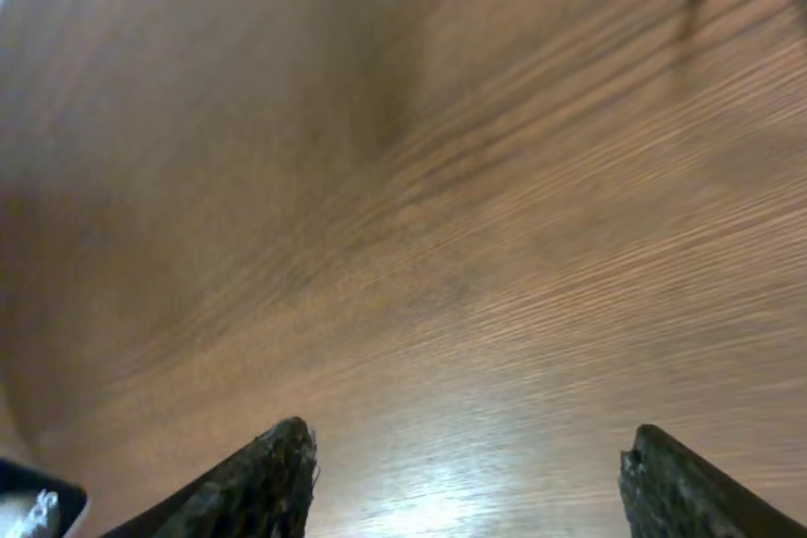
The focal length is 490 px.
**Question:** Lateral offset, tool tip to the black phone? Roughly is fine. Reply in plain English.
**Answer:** Around 180 mm to the left.

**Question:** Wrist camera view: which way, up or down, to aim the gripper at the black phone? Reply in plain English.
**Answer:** In the picture, down.

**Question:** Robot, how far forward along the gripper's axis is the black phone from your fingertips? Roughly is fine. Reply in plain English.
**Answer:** 70 mm from the fingertips.

